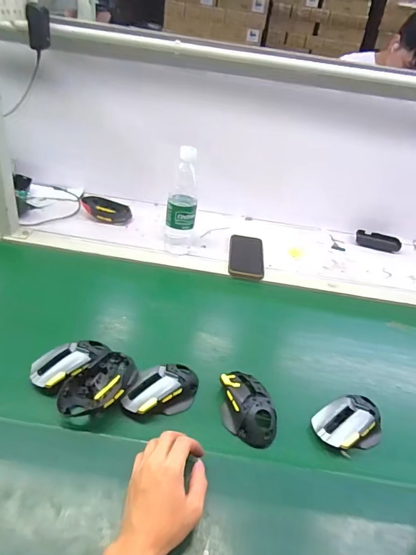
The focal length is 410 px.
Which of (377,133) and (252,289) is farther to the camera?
(377,133)

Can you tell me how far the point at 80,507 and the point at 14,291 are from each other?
22.98 inches

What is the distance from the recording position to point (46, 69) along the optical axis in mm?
831

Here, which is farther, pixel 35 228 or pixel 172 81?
pixel 172 81

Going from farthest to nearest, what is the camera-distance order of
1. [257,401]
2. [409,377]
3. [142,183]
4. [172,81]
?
[142,183] → [172,81] → [409,377] → [257,401]

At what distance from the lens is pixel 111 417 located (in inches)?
21.96

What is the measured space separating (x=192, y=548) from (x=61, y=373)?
0.897ft

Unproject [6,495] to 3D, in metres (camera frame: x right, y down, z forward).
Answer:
(-0.224, 0.242, 0.455)

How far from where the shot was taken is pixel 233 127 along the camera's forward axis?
1.09 m

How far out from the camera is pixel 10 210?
0.81 meters

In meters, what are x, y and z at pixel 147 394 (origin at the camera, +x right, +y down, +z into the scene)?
(-0.083, 0.161, 0.560)

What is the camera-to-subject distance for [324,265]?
92.8 centimetres

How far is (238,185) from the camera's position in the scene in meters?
1.17

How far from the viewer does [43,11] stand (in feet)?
2.49

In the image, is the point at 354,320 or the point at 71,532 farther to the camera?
the point at 354,320

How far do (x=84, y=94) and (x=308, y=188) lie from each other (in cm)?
65.0

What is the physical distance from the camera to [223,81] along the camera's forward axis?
1.02 meters

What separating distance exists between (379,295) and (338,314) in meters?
0.13

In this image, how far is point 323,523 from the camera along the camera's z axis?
0.49 m

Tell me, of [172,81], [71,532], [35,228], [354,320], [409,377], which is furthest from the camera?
[172,81]

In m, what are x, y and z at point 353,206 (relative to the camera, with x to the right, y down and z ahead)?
(0.417, -0.203, 1.161)

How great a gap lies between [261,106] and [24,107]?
585mm

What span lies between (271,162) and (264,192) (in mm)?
88
